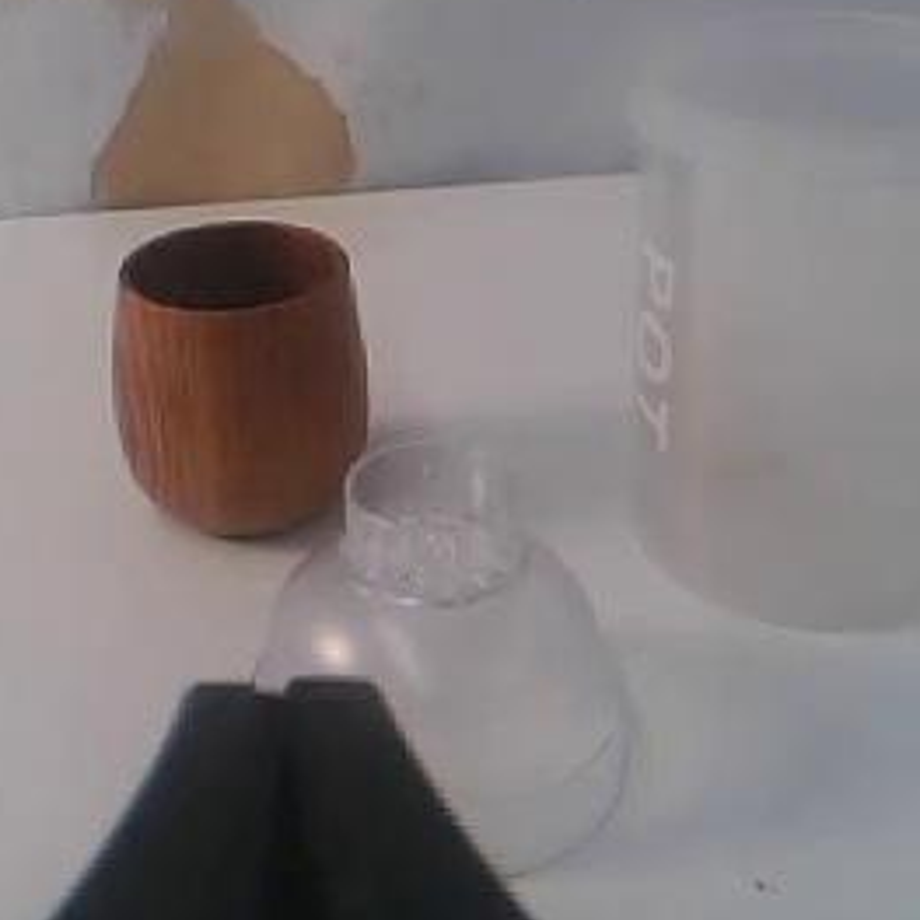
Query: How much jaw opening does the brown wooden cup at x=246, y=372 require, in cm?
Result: approx. 7.3 centimeters
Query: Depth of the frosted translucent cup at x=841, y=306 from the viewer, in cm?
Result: approx. 41.4 centimeters
